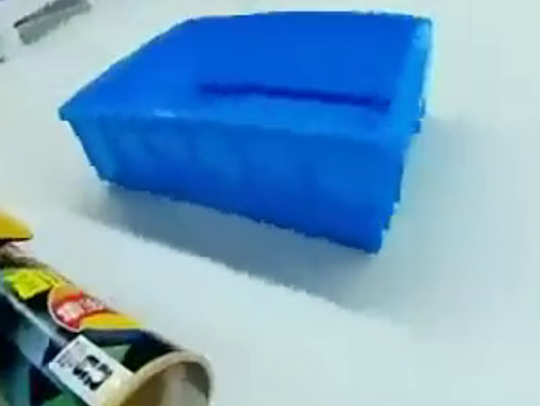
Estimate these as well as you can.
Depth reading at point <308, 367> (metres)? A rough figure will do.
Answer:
0.17 meters
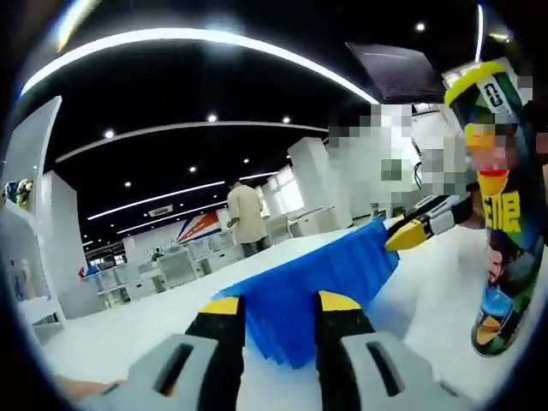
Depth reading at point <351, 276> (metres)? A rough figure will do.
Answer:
0.16 meters
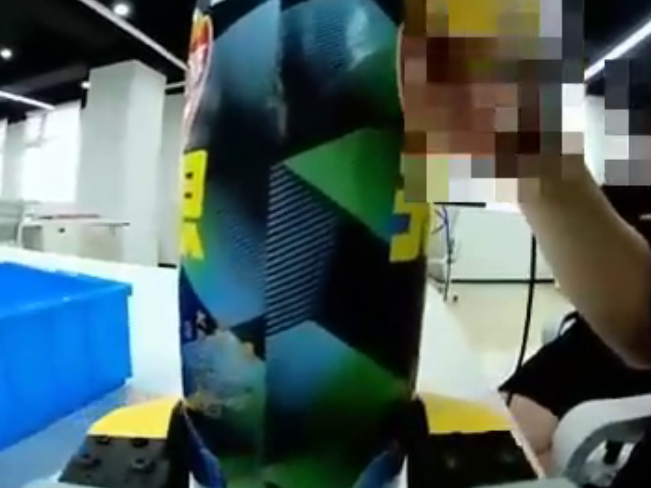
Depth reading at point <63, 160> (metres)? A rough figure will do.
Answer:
4.57 meters
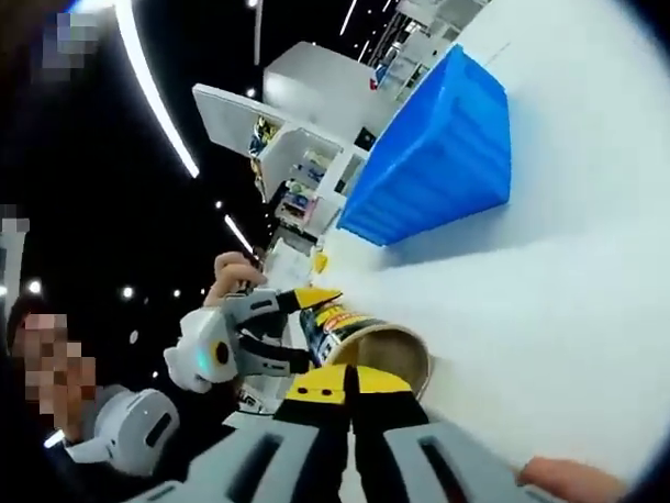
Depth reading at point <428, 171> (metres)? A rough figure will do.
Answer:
0.13 meters
